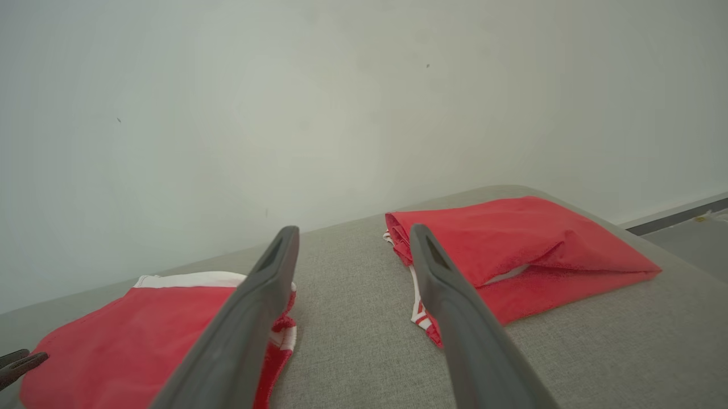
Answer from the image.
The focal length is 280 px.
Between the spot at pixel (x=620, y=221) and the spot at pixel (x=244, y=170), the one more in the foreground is the spot at pixel (x=244, y=170).
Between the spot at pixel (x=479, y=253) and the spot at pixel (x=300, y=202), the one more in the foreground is the spot at pixel (x=479, y=253).
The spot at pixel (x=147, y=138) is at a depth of 508 mm.
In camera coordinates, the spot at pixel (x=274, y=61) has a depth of 483 mm.
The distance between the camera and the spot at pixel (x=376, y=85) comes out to 517 mm.
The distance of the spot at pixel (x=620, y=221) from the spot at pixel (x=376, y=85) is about 719 mm.
